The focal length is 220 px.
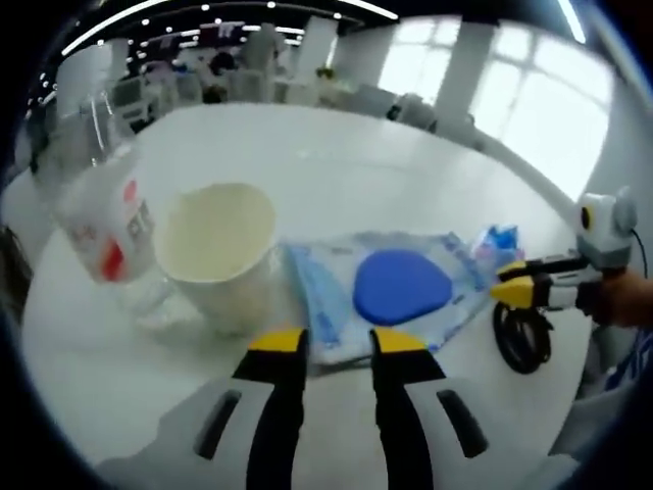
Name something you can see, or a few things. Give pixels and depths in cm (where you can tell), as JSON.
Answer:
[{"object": "clear bottle", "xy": [97, 209]}, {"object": "wipes pack", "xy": [321, 296], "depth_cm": 15.8}, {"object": "paper cup", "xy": [216, 255]}]

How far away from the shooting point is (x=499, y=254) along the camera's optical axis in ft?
0.746

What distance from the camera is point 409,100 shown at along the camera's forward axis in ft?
6.647

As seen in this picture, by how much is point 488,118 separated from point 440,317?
9.332 feet

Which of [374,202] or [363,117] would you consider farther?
[363,117]

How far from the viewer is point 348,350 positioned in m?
0.132

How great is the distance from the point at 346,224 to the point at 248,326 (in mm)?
163

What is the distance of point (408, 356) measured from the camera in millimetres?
82

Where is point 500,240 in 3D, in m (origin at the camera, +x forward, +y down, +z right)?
(0.288, 0.001, 0.279)

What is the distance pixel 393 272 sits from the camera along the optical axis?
19.4 cm

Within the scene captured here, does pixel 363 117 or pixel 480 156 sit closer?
pixel 363 117

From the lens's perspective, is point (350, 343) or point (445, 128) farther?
point (445, 128)

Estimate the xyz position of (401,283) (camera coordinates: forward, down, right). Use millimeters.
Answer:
(187, 39, 60)

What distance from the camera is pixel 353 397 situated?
11.8cm

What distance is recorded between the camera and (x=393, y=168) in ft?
1.415

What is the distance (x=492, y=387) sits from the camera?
0.413 ft

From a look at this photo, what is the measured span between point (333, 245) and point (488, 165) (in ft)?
4.098

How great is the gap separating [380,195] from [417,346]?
268mm
